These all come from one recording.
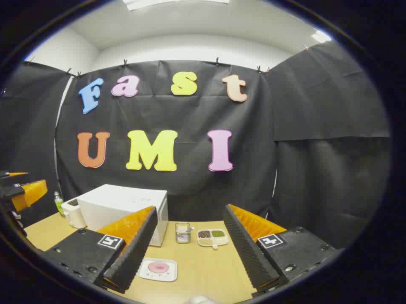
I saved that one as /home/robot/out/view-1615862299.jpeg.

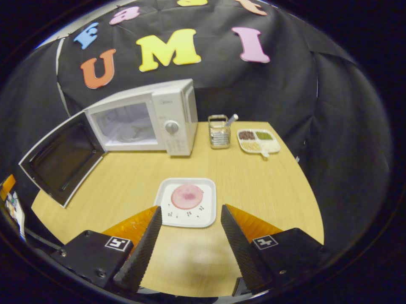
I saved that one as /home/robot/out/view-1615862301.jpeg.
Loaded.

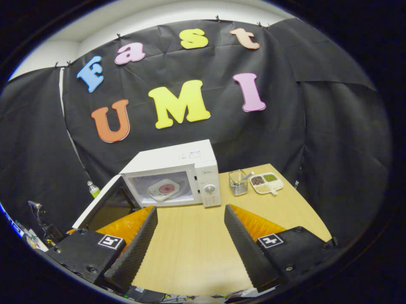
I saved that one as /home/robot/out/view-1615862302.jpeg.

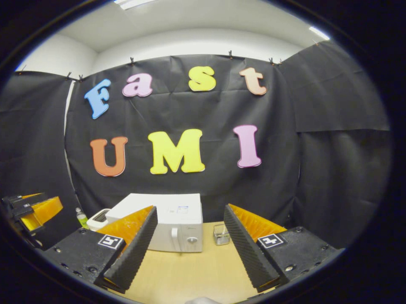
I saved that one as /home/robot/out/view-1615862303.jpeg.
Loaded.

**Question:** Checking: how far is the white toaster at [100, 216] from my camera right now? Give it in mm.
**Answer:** ~486 mm

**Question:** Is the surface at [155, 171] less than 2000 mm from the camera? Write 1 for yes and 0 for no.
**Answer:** 1

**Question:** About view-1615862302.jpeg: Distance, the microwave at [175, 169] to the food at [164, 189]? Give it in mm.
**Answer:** ~235 mm

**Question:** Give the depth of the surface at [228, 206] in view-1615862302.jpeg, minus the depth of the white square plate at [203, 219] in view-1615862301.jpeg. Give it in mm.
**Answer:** -131 mm

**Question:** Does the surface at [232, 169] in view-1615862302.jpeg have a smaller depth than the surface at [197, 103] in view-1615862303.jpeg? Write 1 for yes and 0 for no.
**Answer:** 0

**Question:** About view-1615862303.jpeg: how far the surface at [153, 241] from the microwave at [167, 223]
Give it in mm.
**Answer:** ~174 mm

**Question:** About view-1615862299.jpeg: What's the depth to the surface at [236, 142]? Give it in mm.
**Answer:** ~871 mm

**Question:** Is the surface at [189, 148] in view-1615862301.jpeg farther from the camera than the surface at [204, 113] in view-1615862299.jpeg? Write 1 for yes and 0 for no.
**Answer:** 0

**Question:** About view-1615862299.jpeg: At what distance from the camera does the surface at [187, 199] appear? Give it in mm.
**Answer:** ~869 mm

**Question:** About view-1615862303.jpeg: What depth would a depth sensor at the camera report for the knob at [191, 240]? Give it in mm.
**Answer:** ~418 mm

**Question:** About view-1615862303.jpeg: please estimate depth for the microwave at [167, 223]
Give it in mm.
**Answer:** ~408 mm

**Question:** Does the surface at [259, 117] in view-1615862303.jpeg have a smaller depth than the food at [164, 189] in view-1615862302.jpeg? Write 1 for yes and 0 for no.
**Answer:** 0

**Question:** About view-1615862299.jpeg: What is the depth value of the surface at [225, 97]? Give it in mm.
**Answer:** ~875 mm

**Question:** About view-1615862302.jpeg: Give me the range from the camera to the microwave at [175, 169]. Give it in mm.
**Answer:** ~494 mm

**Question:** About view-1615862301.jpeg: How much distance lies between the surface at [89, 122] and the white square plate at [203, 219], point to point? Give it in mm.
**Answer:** ~540 mm

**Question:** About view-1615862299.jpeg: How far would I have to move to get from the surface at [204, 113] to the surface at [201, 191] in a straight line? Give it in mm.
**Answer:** ~598 mm

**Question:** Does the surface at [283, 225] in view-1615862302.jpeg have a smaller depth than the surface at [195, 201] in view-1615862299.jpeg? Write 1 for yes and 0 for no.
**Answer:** 1

